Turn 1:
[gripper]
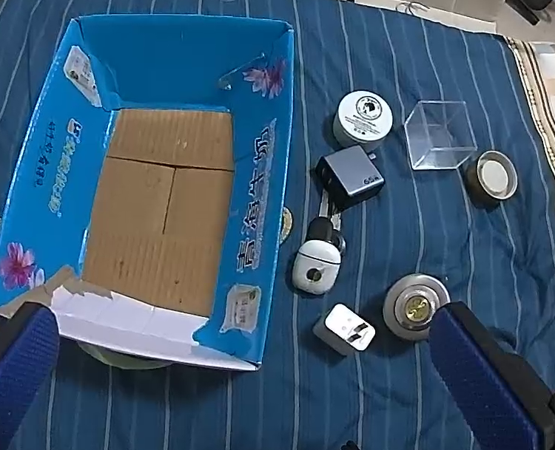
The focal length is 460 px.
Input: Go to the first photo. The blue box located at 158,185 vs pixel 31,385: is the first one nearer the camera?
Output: No
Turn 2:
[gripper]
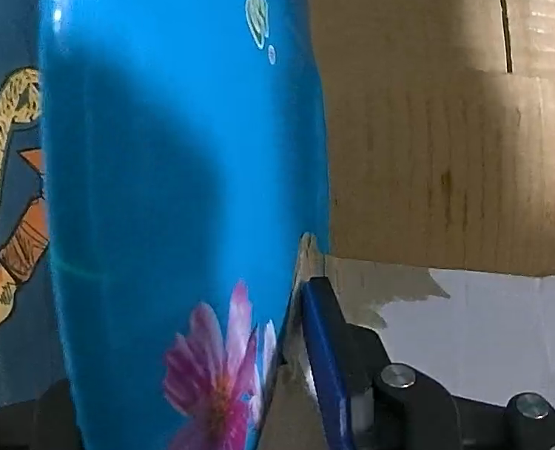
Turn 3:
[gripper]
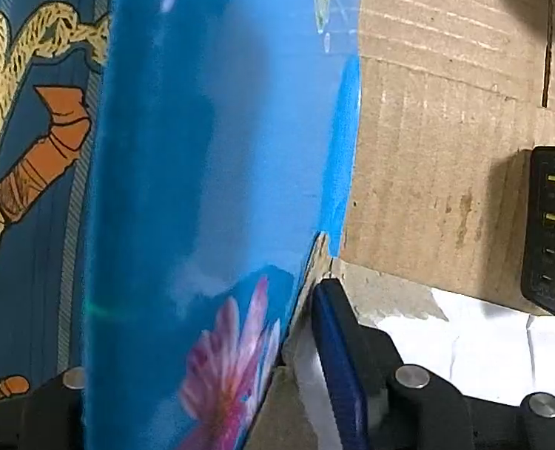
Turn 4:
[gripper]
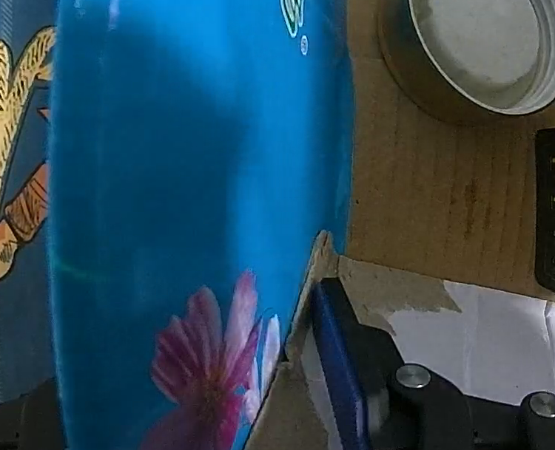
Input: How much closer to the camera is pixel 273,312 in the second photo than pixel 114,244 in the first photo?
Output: 37.6 centimeters
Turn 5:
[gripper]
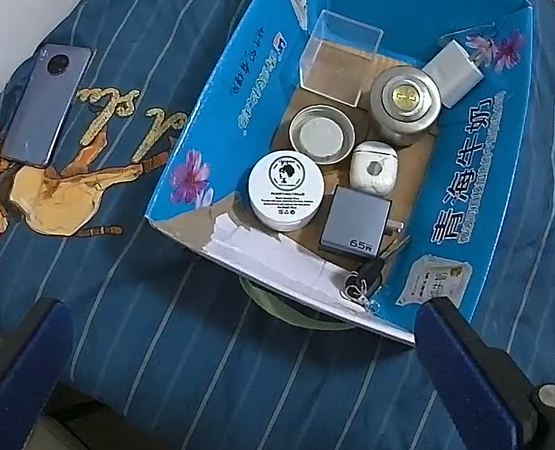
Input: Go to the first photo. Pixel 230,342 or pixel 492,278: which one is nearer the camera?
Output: Pixel 230,342
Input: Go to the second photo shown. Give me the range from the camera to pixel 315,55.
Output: Approximately 14.4 centimeters
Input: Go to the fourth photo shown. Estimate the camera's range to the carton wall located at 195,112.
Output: Approximately 6.0 centimeters
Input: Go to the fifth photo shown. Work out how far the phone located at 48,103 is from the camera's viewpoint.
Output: Approximately 46.2 centimeters
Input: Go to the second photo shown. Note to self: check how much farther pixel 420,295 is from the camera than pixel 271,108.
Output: Approximately 5.9 centimeters
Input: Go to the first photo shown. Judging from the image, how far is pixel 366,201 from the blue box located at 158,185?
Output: Approximately 23.9 centimeters
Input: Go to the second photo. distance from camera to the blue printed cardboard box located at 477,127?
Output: Approximately 15.4 centimeters
